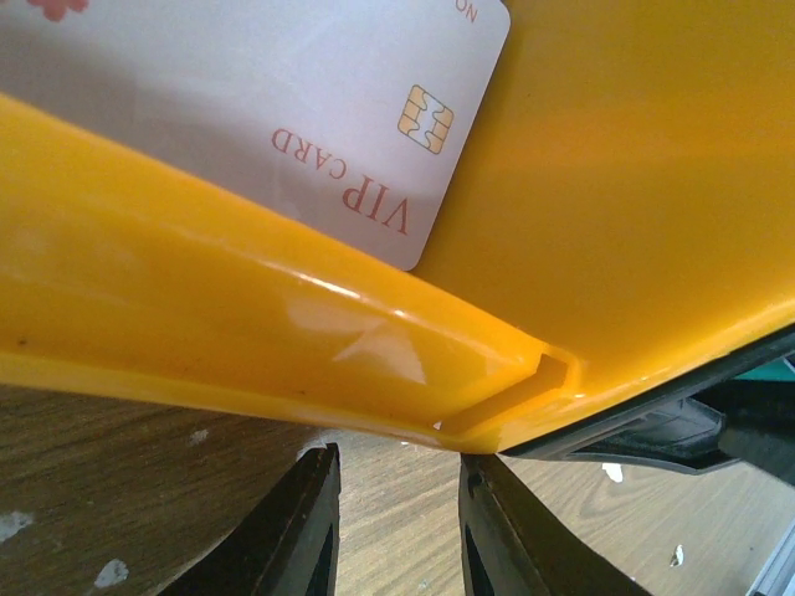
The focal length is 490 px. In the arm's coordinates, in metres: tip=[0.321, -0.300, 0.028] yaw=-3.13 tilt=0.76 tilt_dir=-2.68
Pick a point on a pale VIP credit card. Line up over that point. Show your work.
Pale VIP credit card: pixel (329, 111)
Where the gripper would land: (350, 450)
Gap right in the picture ~ -0.013 m
Gap up in the picture ~ 0.067 m
Picture right, in the arm's axes = (cos(yaw), sin(yaw)) = (cos(-3.13), sin(-3.13)) = (-1.000, -0.012)
Picture up, in the arm's axes = (-sin(yaw), cos(yaw)) = (0.012, -1.000)
Move = gap right * picture right + gap up * picture up = -0.013 * (-1.000, -0.012) + 0.067 * (0.012, -1.000) = (0.014, -0.067) m
Target = tip + move = (0.321, -0.300) + (0.014, -0.067) = (0.335, -0.367) m
Distance to move = sqrt(0.014**2 + (-0.067)**2) = 0.068 m
Lined up to begin with (within 0.02 m)? 0.068 >= 0.02, so no
